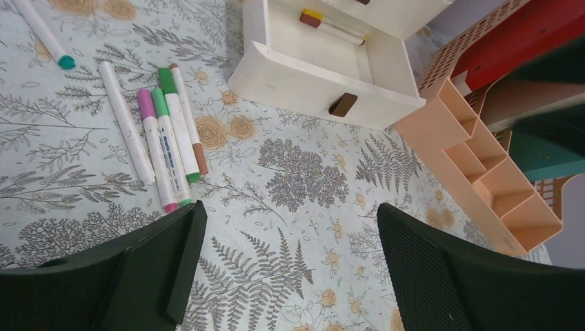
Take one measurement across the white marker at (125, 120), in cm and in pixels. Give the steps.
True size: about 12.5 cm
Edges: (103, 61), (150, 184)
Apparent size = sqrt((150 - 103)^2 + (184 - 61)^2) = 132 px
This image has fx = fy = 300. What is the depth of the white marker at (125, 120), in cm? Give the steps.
Distance = focal length * true size / apparent size = 300 * 12.5 / 132 = 28.4 cm
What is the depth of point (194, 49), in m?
0.341
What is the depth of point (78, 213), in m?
0.233
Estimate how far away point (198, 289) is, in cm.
26.0
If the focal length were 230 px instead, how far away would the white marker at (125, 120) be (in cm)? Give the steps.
Distance = focal length * true size / apparent size = 230 * 12.5 / 132 = 21.8 cm
